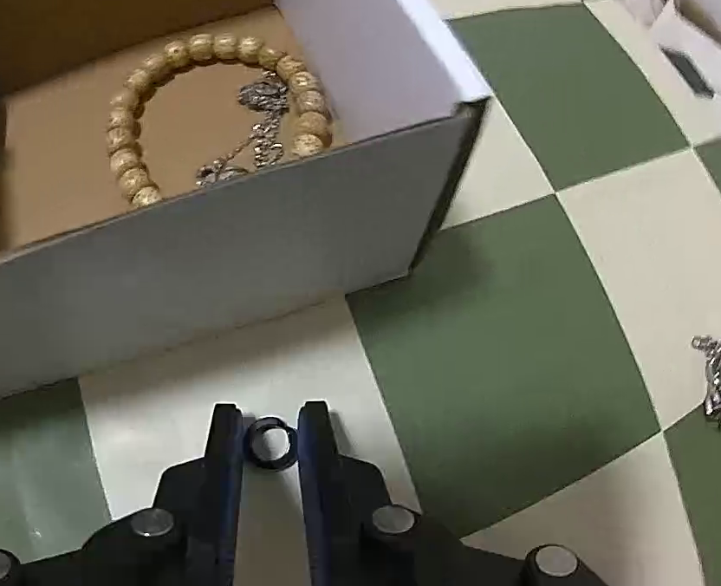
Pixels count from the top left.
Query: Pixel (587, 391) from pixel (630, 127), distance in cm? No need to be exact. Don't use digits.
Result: ten centimetres
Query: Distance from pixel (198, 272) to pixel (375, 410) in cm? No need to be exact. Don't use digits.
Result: six centimetres
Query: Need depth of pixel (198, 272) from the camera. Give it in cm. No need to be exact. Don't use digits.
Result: ten centimetres
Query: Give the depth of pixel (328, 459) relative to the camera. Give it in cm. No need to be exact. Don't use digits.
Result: ten centimetres
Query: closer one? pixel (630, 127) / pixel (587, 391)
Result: pixel (587, 391)
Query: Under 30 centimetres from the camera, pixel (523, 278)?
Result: yes
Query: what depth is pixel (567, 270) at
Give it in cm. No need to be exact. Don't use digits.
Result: fifteen centimetres
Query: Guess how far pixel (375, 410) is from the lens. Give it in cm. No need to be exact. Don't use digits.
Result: thirteen centimetres
